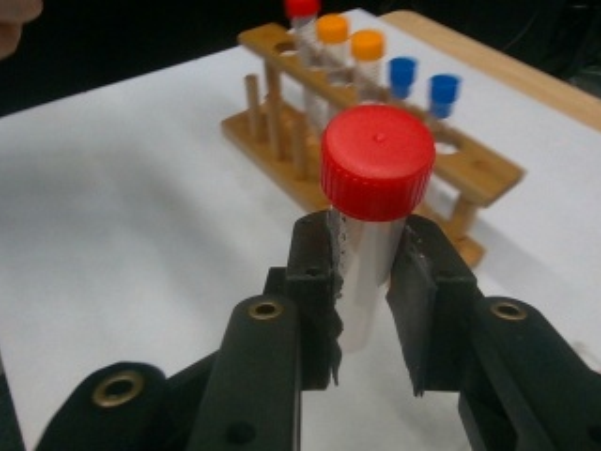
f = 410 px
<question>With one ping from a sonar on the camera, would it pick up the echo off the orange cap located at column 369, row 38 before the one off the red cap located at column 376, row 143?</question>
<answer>no</answer>
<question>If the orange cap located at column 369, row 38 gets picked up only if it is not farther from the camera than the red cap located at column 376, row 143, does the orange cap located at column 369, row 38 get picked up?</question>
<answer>no</answer>
